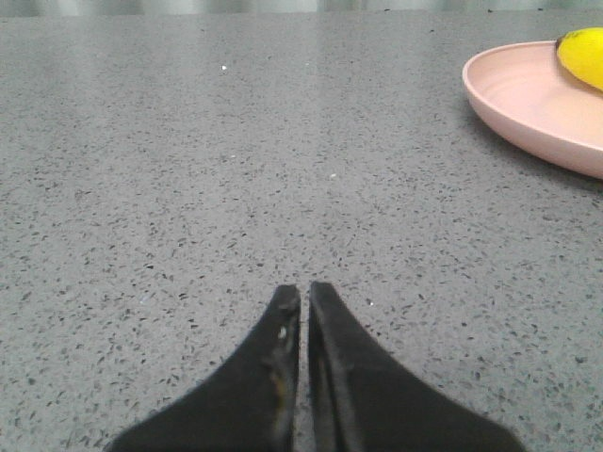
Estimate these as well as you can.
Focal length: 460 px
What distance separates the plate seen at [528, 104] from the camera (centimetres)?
33.0
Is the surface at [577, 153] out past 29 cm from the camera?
no
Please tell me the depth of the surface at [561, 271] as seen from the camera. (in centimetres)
19.4
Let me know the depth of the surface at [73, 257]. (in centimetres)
20.2
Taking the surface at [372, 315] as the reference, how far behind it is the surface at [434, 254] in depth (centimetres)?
2.8
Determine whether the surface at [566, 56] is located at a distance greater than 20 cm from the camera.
yes
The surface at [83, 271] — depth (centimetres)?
19.4
